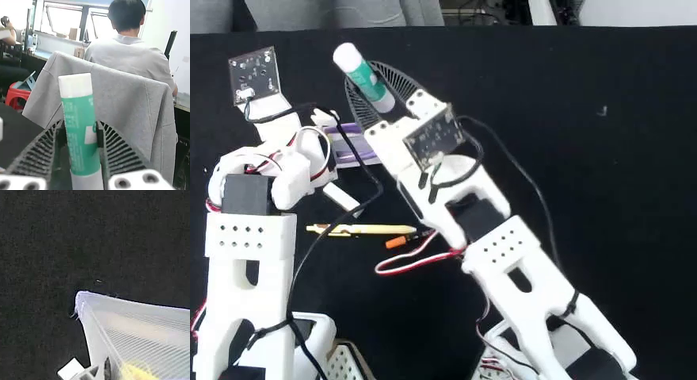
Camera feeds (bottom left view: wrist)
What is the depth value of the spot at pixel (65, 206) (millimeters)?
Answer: 319
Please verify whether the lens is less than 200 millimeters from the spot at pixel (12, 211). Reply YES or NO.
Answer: NO
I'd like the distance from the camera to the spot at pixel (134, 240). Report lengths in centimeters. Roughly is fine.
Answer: 31
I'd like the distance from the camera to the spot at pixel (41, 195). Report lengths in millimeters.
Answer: 321
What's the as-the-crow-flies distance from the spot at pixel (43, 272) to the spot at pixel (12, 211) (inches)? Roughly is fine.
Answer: 2
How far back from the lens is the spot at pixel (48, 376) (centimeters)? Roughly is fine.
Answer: 28
